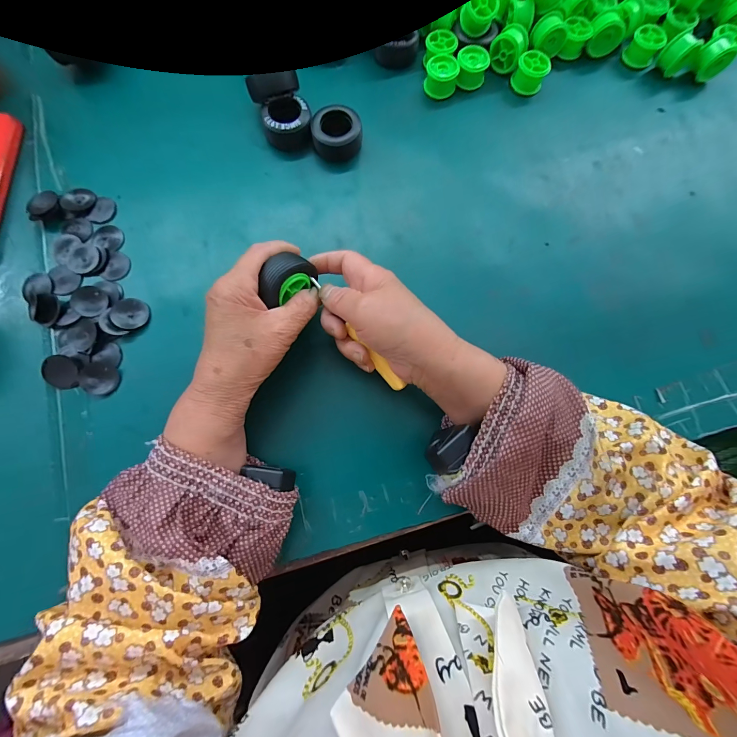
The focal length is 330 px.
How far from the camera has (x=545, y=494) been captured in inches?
8.44

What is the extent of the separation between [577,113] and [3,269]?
596 millimetres

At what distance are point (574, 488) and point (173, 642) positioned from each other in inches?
9.54

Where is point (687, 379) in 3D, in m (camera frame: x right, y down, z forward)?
(0.280, 0.009, 0.286)

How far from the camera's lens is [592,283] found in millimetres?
309

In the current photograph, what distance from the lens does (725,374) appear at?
287mm

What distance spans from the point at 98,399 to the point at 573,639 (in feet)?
1.20

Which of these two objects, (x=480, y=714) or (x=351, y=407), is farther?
(x=351, y=407)

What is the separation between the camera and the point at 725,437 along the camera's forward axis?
74.0 centimetres

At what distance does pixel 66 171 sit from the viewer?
0.33m

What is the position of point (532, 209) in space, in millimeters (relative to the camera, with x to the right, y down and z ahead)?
(164, -159, 324)

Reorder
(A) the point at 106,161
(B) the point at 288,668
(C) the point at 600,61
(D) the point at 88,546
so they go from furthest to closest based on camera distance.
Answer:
(C) the point at 600,61 → (A) the point at 106,161 → (B) the point at 288,668 → (D) the point at 88,546

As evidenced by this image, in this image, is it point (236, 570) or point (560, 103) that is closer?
point (236, 570)

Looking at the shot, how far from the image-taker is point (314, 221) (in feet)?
1.03

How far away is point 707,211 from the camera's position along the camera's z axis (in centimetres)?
33.0

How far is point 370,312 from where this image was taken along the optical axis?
0.21 meters

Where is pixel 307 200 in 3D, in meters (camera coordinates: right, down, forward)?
(-0.059, -0.165, 0.319)

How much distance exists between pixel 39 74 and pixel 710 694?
720 mm

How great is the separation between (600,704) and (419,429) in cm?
17.1

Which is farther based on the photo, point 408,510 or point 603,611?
point 408,510

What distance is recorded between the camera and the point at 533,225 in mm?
321

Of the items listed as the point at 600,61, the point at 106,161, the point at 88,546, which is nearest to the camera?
the point at 88,546

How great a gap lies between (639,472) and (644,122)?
1.302ft
